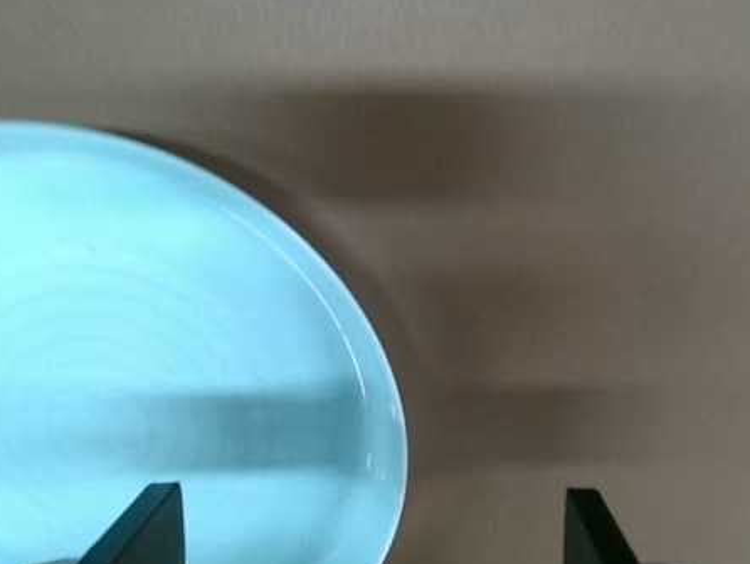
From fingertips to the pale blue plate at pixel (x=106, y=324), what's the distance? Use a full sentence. The gap between the jaw tips and the pale blue plate is about 9.1 cm.
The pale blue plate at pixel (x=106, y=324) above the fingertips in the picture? Yes.
